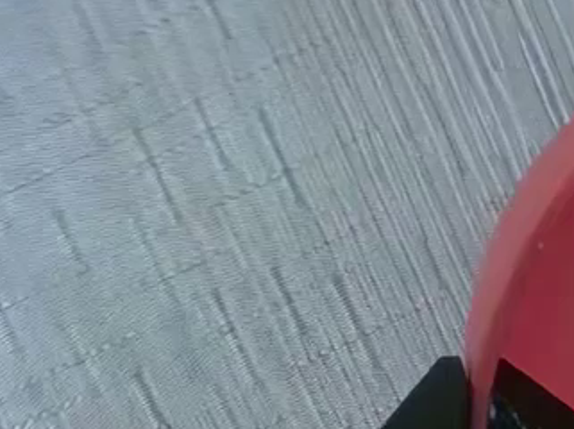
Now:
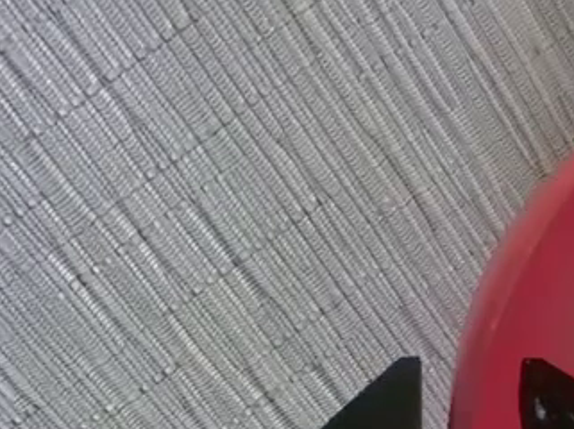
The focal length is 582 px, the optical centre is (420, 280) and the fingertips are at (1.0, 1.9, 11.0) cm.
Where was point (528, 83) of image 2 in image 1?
[567, 62]
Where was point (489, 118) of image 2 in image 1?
[527, 86]
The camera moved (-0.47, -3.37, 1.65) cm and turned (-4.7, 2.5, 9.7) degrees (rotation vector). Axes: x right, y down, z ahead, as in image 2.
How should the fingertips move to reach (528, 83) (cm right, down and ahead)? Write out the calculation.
Match in image 1: (567, 62)
Lens distortion: small
With the camera's turn undone = (567, 62) rotated by (4.7, -2.5, -9.7) degrees = (501, -12)
Shift in y = -12 - 83 = -95 px
Pixels from centre = -12 - 280 = -292 px
Depth = (focal length * move down - pixels from centre * move ahead) / shift = (582 * (-3.37) - (-292) * 1.65) / (-95) = (-1961.34 - (-481.8)) / (-95) = -1479.54 / (-95) = 15.6 cm
Right of the camera = (x - centre x) * depth / focal length = (528 - 420) * 15.6 / 582 = 2.9 cm
Down from the camera = (y - centre y) * depth / focal length = (83 - 280) * 15.6 / 582 = -5.3 cm
Offset = (right, down, depth) - fingertips = (2.9, -5.3, 15.6) - (1.0, 1.9, 11.0) = (1.9, -7.2, 4.6) cm
Is that point where the fingertips would close? no
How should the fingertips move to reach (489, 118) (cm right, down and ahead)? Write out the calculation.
Match in image 1: (527, 86)
Lens distortion: small
With the camera's turn undone = (527, 86) rotated by (4.7, -2.5, -9.7) degrees = (465, 19)
Shift in y = 19 - 118 = -99 px
Pixels from centre = 19 - 280 = -261 px
Depth = (focal length * move down - pixels from centre * move ahead) / shift = (582 * (-3.37) - (-261) * 1.65) / (-99) = (-1961.34 - (-430.65)) / (-99) = -1530.69 / (-99) = 15.5 cm
Right of the camera = (x - centre x) * depth / focal length = (489 - 420) * 15.5 / 582 = 1.8 cm
Down from the camera = (y - centre y) * depth / focal length = (118 - 280) * 15.5 / 582 = -4.3 cm
Offset = (right, down, depth) - fingertips = (1.8, -4.3, 15.5) - (1.0, 1.9, 11.0) = (0.8, -6.2, 4.5) cm
Is that point where the fingertips would close? no
